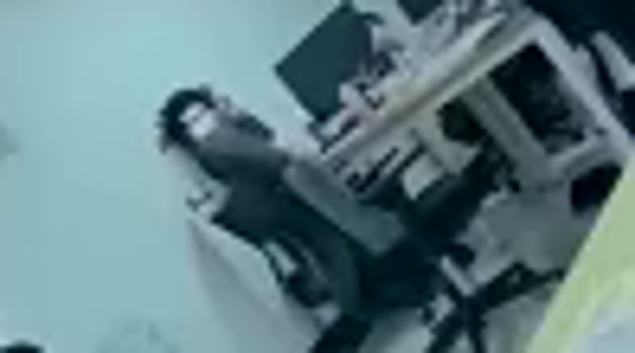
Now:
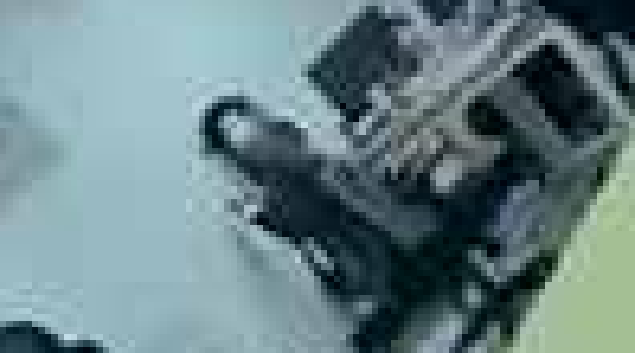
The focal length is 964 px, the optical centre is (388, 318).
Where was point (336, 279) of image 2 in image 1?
[298, 284]
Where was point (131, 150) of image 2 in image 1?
[85, 143]
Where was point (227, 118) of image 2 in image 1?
[189, 110]
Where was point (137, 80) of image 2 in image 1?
[97, 69]
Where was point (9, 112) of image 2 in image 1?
out of view
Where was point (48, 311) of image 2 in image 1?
out of view
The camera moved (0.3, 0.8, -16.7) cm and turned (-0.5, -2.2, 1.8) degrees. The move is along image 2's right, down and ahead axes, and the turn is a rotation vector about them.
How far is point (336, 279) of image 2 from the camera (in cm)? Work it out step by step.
Match in image 1: (298, 284)
Lens distortion: small
Without the rotation = (298, 284) rotated by (0.5, 2.2, -1.8) degrees = (334, 278)
Parallax in x = 334 − 336 = -2 px, too small to triangulate
Estimated depth ≈ 419.1 cm
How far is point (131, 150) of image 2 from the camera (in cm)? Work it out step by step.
Match in image 1: (85, 143)
Lens distortion: too large to triangulate
Estimated depth ≈ 397.9 cm
